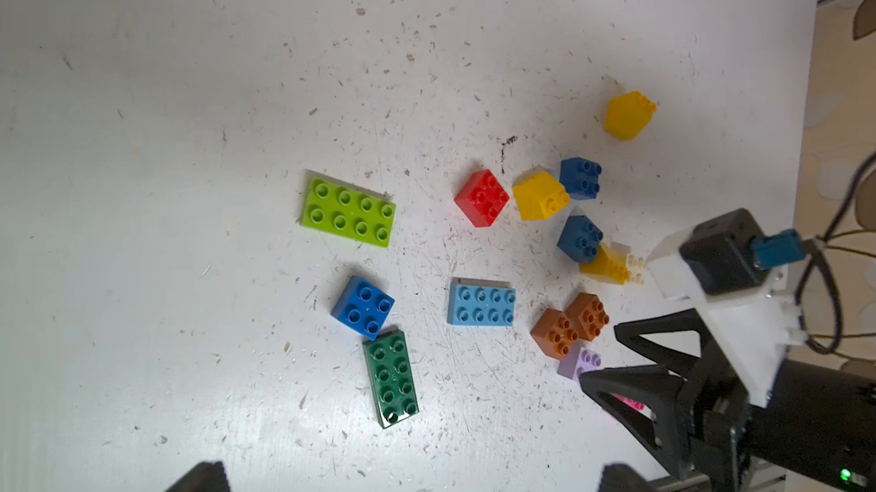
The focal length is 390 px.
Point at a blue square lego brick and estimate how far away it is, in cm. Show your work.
Pixel: (363, 305)
Opposite edges: (341, 294), (384, 320)
Span in pixels = √((384 − 341)² + (320 − 294)²) = 50 px
True span ≈ 3.5 cm
Distance = focal length × true span / span in pixels = 390 × 3.5 / 50 = 27.3 cm
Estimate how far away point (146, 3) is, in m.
0.218
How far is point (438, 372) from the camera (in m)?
0.320
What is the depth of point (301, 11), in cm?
25.5
